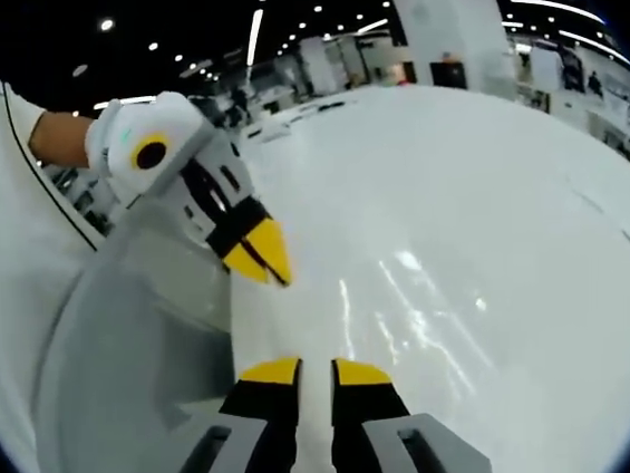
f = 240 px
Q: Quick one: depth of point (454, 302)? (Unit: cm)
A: 18.5 centimetres
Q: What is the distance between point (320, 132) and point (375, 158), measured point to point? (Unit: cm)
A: 33.3 centimetres
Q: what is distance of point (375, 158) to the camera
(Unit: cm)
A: 45.1 centimetres
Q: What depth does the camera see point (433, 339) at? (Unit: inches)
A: 6.6 inches
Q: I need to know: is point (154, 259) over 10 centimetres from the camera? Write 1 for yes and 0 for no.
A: 1
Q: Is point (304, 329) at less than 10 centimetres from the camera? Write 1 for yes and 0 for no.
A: 0
